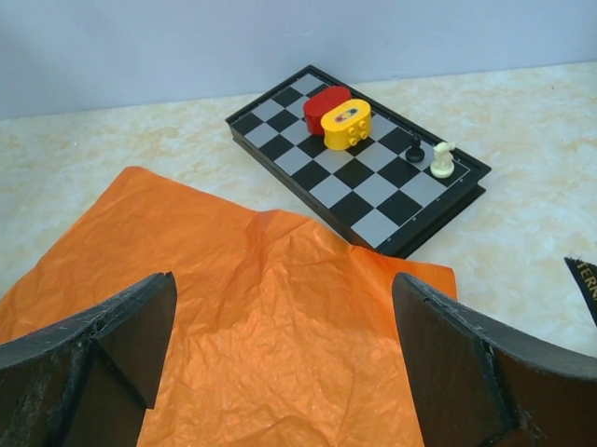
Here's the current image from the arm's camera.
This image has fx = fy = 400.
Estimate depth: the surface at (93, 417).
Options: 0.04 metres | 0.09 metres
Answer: 0.09 metres
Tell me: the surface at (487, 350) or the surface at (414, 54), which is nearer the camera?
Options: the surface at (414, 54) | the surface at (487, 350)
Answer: the surface at (487, 350)
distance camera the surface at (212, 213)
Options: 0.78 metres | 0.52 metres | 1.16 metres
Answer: 0.52 metres
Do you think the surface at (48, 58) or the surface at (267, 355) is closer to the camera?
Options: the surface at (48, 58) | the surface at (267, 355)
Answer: the surface at (267, 355)
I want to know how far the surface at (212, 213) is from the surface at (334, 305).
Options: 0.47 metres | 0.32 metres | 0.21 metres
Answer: 0.21 metres
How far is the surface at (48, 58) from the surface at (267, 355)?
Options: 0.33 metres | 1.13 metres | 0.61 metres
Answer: 0.61 metres
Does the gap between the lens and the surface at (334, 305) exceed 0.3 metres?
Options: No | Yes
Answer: Yes
